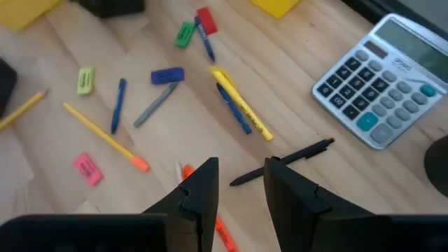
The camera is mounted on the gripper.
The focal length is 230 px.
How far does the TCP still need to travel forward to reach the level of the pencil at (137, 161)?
About 18cm.
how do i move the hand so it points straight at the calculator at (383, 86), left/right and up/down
Translate 20cm right and 0cm up.
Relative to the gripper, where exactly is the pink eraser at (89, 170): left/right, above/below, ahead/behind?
Move 19cm left, 11cm down and 17cm forward.
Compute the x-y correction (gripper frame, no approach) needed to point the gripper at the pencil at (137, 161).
The gripper should go 13cm left and 10cm down.
